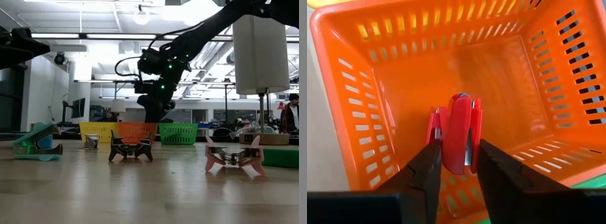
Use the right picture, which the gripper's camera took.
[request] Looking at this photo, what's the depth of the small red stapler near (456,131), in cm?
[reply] around 9.6 cm
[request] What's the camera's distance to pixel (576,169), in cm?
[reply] around 11.0 cm
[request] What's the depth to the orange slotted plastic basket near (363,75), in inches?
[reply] around 4.8 in
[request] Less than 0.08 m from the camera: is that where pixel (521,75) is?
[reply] no
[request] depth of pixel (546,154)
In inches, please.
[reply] around 5.7 in
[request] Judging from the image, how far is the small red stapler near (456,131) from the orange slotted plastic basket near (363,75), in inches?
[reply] around 2.8 in
